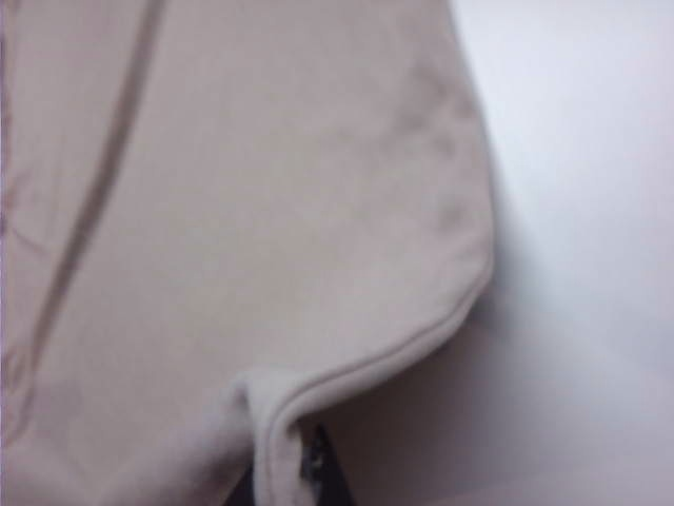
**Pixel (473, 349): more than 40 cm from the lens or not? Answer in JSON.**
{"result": false}

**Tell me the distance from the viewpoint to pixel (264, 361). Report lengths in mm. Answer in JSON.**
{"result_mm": 223}

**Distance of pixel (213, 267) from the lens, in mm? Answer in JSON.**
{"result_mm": 253}

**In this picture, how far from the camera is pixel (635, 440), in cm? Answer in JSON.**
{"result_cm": 13}

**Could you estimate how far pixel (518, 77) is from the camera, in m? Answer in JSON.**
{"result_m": 0.15}

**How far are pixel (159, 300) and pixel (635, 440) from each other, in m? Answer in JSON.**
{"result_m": 0.25}

